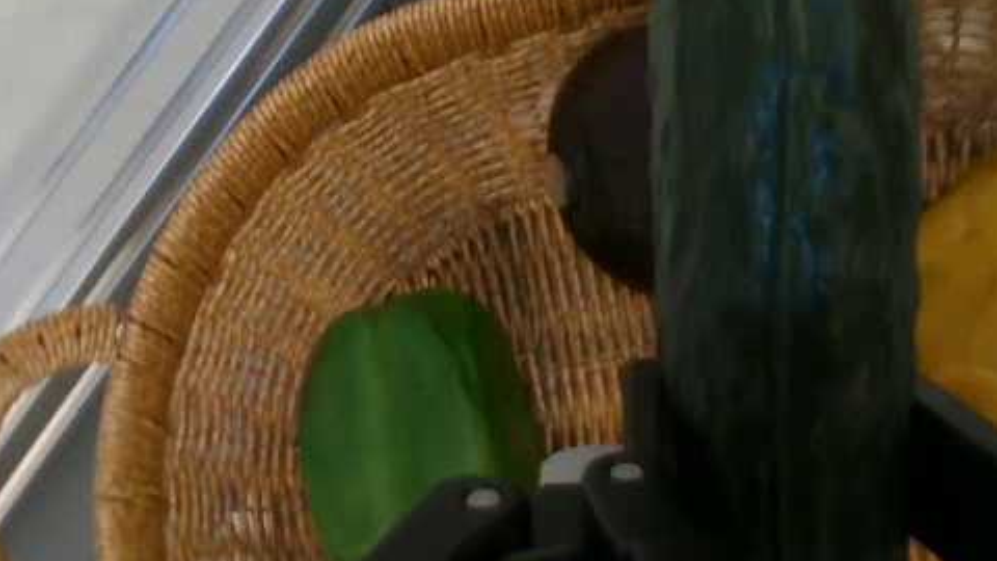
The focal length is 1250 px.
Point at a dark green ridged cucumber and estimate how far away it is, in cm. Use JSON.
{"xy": [786, 92], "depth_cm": 14.3}
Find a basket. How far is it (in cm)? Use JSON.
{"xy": [385, 175], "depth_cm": 42.1}
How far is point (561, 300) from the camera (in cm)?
41.6
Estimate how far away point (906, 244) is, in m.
0.151
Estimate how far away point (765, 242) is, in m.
0.146
